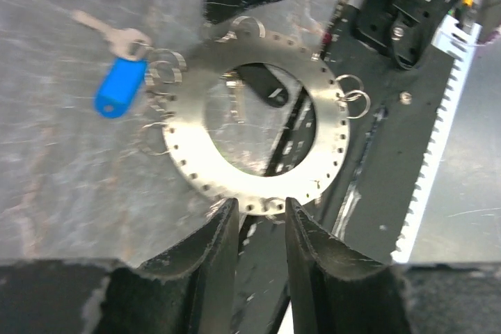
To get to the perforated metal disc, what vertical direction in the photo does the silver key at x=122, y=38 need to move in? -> down
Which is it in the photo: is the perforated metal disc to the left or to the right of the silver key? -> right
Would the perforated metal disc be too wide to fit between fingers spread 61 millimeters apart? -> yes
